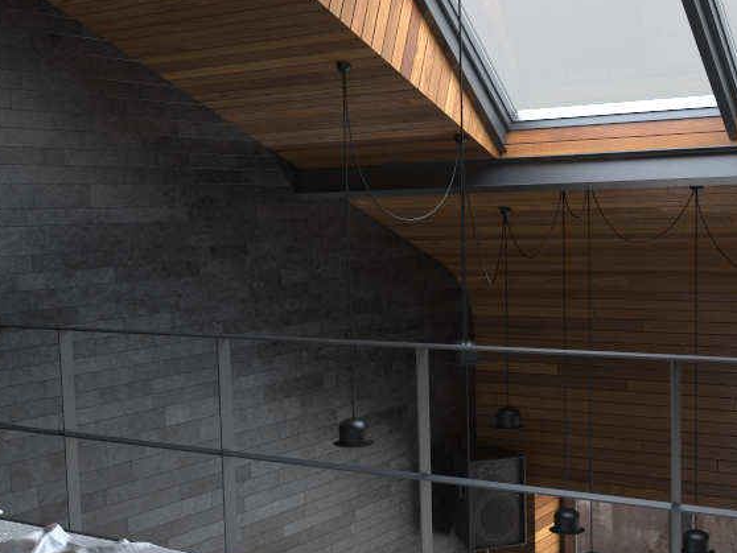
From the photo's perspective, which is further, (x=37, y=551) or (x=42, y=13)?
(x=42, y=13)

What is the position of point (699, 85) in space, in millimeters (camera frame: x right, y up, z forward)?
(1670, 964, 5958)

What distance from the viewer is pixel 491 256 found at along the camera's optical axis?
8.41 m

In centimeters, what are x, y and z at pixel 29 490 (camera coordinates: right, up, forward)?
(-163, -103, 560)

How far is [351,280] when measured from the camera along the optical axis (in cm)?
783

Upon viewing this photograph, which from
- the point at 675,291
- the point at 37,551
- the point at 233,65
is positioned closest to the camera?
the point at 37,551

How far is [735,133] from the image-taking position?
5.85m

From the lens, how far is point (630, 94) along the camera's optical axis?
6.18m

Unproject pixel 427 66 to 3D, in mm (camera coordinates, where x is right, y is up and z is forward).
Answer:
(296, 1056, 5959)

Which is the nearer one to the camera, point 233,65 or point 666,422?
point 233,65

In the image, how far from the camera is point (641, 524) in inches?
356

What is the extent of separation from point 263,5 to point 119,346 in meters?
1.93

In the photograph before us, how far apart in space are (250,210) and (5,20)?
193 cm

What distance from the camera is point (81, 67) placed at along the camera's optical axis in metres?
5.87

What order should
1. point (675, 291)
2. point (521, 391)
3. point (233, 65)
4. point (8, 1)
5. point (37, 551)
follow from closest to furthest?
point (37, 551)
point (8, 1)
point (233, 65)
point (675, 291)
point (521, 391)

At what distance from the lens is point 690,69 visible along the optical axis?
5.89 meters

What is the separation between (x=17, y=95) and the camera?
218 inches

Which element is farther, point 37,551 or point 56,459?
point 56,459

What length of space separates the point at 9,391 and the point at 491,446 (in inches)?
174

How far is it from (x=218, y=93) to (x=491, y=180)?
159cm

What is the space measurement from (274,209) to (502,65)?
66.2 inches

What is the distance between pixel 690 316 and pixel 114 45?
4417 mm

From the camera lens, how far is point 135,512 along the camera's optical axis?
617 cm
